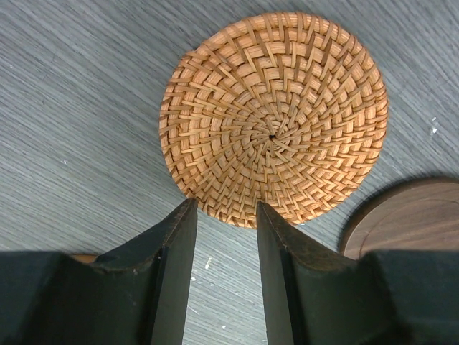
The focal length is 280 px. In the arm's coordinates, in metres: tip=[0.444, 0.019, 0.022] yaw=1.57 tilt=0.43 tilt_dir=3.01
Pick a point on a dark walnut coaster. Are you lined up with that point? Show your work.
Dark walnut coaster: pixel (414, 215)
Going straight down, the gripper lands at: (225, 205)
Error right in the picture ≈ 0.106 m
Error up in the picture ≈ -0.008 m
Picture right, in the arm's axes = (cos(yaw), sin(yaw)) = (cos(1.57), sin(1.57)) = (0.001, 1.000)
Picture up, in the arm's axes = (-sin(yaw), cos(yaw)) = (-1.000, 0.001)
Move = error right * picture right + error up * picture up = 0.106 * (0.001, 1.000) + (-0.008) * (-1.000, 0.001) = (0.008, 0.106) m
Target = tip + move = (0.444, 0.019) + (0.008, 0.106) = (0.452, 0.125) m
Distance to move = sqrt(0.008^2 + 0.106^2) = 0.106 m
Lined up (within 0.02 m)? 0.106 >= 0.02, so no
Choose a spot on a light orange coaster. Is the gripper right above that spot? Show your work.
Light orange coaster: pixel (273, 118)
Going straight down, the gripper lands at: (225, 205)
Error right in the picture ≈ 0.022 m
Error up in the picture ≈ 0.047 m
Picture right, in the arm's axes = (cos(yaw), sin(yaw)) = (cos(1.57), sin(1.57)) = (0.001, 1.000)
Picture up, in the arm's axes = (-sin(yaw), cos(yaw)) = (-1.000, 0.001)
Move = error right * picture right + error up * picture up = 0.022 * (0.001, 1.000) + 0.047 * (-1.000, 0.001) = (-0.047, 0.022) m
Target = tip + move = (0.444, 0.019) + (-0.047, 0.022) = (0.397, 0.041) m
Distance to move = sqrt((-0.047)^2 + 0.022^2) = 0.052 m
Lined up (within 0.02 m)? 0.052 >= 0.02, so no
